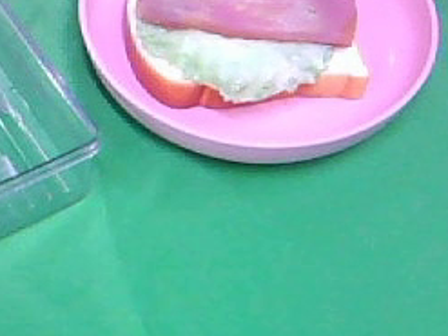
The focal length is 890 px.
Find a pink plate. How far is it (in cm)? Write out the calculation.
Pixel: (283, 131)
Edges: (80, 25), (438, 25)
Size in the image = 438 - 80 = 358 px
Actual size ~ 20.9 cm
Distance from the camera = focal length * actual size / size in the image = 890 * 20.9 / 358 = 52.0 cm
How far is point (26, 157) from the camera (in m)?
0.504
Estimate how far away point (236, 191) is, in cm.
50.0
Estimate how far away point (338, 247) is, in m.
0.485
